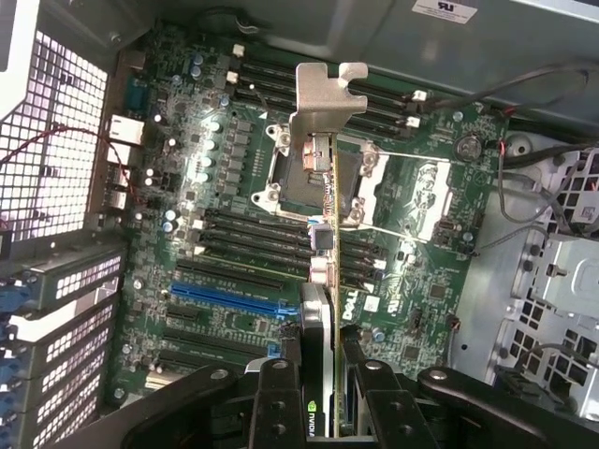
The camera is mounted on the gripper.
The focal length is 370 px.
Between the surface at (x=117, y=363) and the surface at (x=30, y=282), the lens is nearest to the surface at (x=30, y=282).
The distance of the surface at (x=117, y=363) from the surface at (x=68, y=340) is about 9 cm.
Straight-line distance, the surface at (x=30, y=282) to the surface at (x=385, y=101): 27 cm.
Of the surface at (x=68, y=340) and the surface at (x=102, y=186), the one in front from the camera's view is the surface at (x=68, y=340).
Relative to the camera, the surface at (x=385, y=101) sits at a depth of 30 cm.
